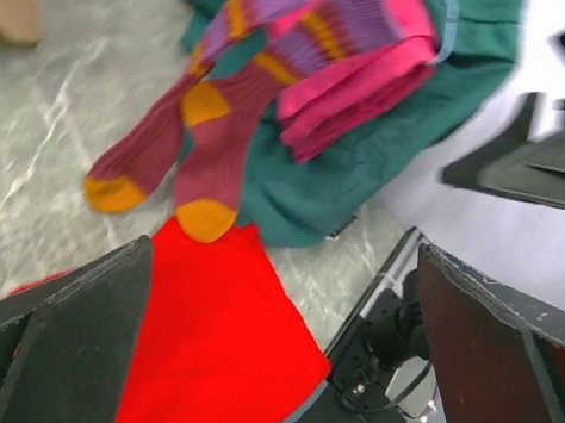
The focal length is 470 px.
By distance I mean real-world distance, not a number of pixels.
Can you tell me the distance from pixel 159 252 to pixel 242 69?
0.196m

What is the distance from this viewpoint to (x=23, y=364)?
0.084 meters

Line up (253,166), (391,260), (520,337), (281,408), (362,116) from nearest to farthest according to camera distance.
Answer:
(520,337), (281,408), (362,116), (253,166), (391,260)

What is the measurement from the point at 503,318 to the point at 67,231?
463 mm

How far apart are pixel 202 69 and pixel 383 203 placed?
522 millimetres

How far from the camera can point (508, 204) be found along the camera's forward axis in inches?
29.36

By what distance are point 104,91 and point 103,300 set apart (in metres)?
0.551

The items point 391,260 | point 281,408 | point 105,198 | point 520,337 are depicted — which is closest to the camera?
point 520,337

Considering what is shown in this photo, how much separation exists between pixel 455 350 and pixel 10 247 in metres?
0.432

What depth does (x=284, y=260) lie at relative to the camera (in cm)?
61.5

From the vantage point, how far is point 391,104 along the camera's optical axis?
51.8 centimetres

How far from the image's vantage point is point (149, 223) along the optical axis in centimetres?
53.1

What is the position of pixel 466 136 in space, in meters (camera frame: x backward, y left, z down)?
(-0.726, -0.293, -0.119)

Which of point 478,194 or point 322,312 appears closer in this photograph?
point 322,312

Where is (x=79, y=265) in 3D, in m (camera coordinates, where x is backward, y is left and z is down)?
(-0.459, 0.196, 0.052)

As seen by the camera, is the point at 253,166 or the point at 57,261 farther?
the point at 253,166

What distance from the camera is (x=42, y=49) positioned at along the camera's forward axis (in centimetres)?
58.3

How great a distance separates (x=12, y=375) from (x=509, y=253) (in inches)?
32.24

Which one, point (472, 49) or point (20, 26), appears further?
point (20, 26)

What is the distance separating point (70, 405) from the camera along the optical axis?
0.330 feet

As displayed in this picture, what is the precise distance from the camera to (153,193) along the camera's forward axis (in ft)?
1.823

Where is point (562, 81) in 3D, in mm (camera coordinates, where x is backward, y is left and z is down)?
(-620, -388, -180)

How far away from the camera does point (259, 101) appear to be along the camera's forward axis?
435 mm
